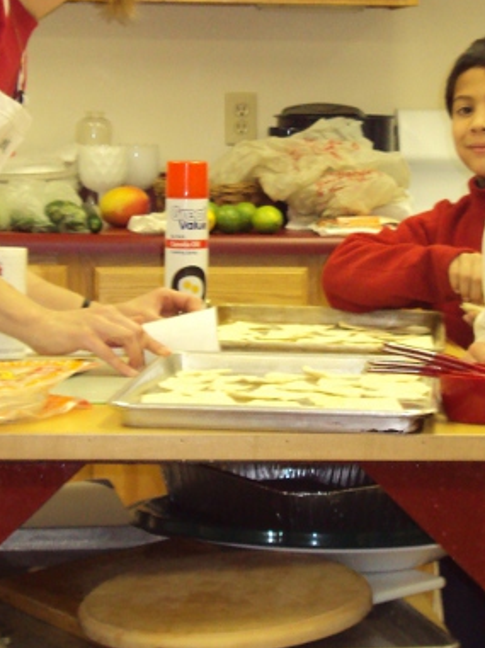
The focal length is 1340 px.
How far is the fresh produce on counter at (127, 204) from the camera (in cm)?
287.3
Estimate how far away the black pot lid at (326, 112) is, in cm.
315.4
